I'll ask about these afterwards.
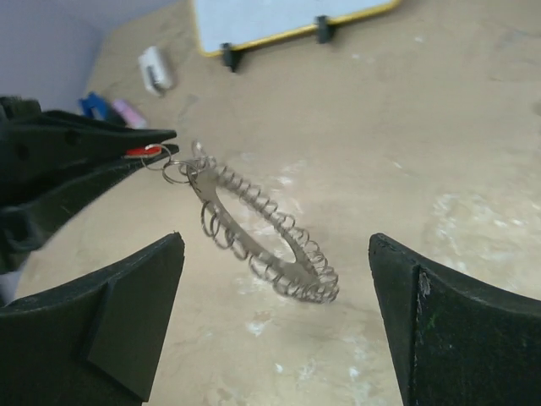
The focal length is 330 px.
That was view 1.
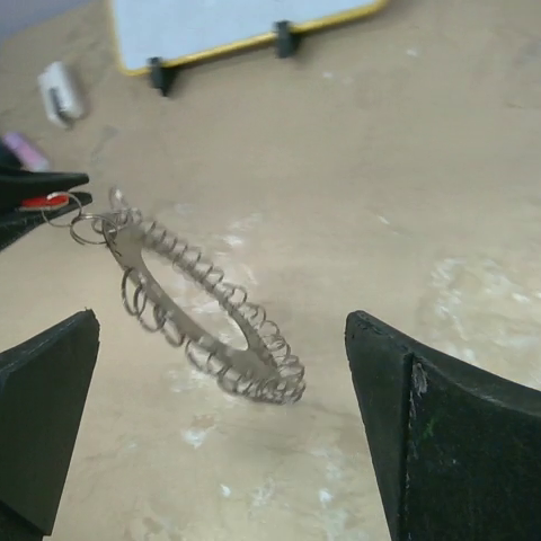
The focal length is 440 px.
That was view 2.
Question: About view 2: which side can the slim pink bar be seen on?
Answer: left

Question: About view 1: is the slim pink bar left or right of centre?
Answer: left

